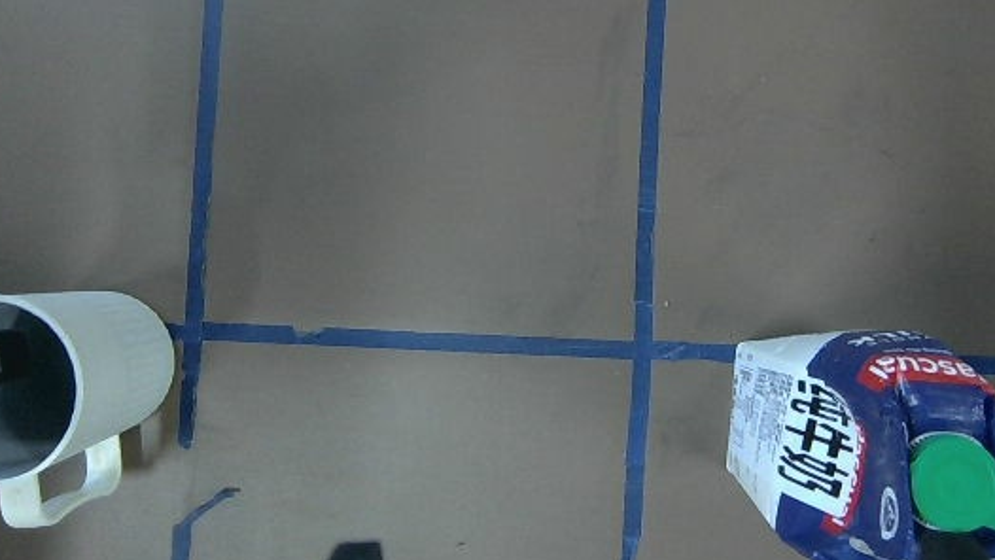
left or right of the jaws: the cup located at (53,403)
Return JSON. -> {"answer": "left"}
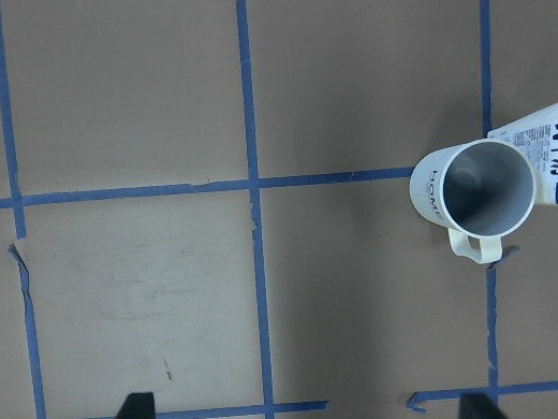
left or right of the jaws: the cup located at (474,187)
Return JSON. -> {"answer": "right"}
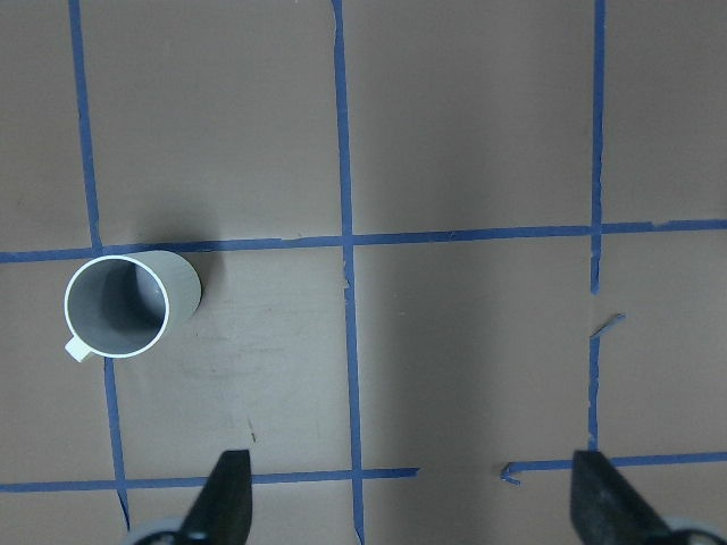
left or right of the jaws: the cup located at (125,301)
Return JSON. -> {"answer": "left"}
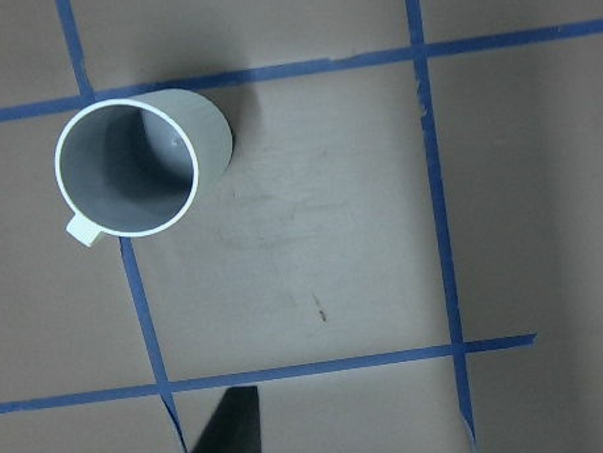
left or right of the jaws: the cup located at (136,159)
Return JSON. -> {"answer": "left"}
